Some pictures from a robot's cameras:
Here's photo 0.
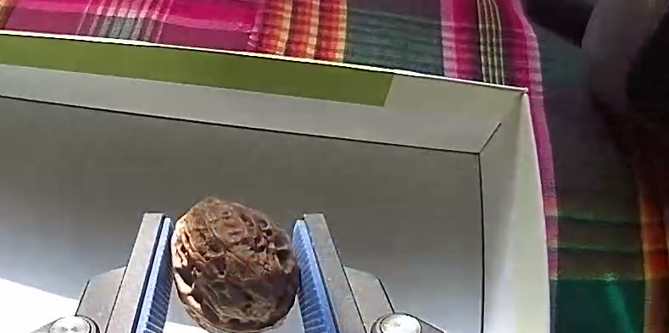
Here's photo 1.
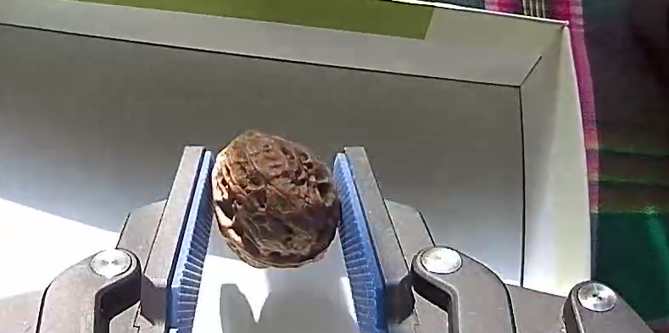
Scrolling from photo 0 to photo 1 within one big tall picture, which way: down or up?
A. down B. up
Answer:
A. down
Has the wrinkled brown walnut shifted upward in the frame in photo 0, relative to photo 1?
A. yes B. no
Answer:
B. no
